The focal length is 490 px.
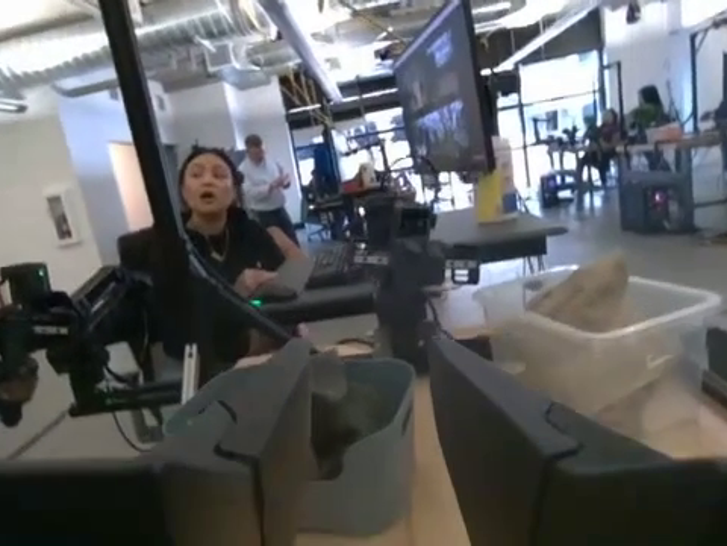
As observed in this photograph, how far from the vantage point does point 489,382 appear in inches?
3.30

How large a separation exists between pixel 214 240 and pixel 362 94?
14.310 ft

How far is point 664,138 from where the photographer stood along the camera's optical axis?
4962 millimetres

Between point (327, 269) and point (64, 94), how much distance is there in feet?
15.85

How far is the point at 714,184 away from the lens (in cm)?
472.6

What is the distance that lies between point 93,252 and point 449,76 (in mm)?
4928

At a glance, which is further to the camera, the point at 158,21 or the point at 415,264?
the point at 158,21

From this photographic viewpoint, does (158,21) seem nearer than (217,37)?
Yes

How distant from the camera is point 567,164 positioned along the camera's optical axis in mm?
5459

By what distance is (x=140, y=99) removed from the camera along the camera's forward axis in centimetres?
78.7

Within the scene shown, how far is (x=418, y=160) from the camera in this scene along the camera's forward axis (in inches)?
58.34

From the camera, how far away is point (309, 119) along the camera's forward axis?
5.37 metres

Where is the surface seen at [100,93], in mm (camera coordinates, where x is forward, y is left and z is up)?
(5041, 2808, 1919)

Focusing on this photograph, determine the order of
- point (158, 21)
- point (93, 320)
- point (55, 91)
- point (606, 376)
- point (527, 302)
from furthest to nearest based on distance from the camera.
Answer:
point (55, 91)
point (158, 21)
point (93, 320)
point (527, 302)
point (606, 376)

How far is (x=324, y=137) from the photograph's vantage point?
5.27 meters

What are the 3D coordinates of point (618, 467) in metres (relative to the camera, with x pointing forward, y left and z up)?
(0.055, -0.028, -0.021)

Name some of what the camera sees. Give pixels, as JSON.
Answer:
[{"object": "teal bin", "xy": [379, 433]}]

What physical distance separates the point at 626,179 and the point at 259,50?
4.03m
